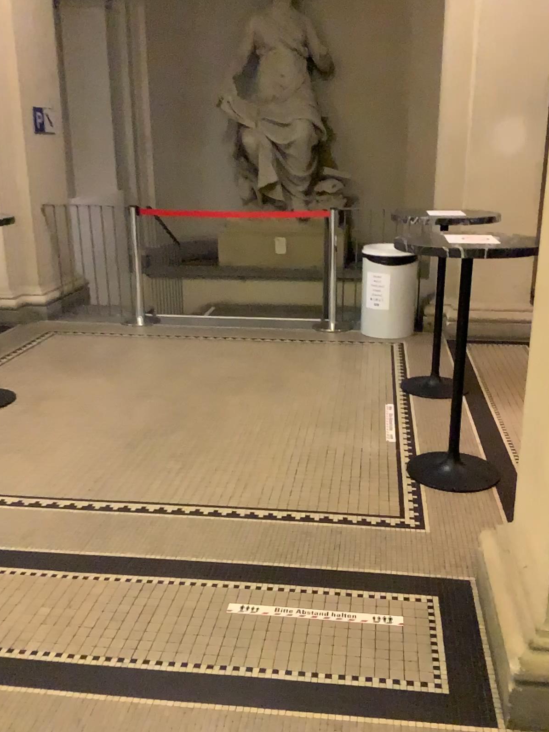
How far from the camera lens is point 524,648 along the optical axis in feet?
6.48

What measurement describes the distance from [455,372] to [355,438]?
0.76 meters

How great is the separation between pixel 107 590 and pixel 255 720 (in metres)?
0.83

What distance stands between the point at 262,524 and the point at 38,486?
1.10 metres

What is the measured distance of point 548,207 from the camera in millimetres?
1924

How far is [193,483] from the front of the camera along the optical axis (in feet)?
11.2

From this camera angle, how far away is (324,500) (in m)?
3.25

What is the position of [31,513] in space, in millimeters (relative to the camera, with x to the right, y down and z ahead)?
(-1034, 630, 3159)

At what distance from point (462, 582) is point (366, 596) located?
0.36m

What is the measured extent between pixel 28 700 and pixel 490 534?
4.94ft

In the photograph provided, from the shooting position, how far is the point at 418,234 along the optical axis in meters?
4.25

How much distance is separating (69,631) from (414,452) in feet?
6.59

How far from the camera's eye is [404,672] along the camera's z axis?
2.18 meters

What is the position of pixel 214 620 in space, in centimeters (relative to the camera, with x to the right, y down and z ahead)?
(-20, 84, 243)

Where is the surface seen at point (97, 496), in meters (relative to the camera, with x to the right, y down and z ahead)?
(-0.79, 0.58, 3.30)

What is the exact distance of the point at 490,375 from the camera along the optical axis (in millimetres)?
4939

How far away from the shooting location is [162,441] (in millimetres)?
3887

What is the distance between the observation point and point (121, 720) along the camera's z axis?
2.02 m
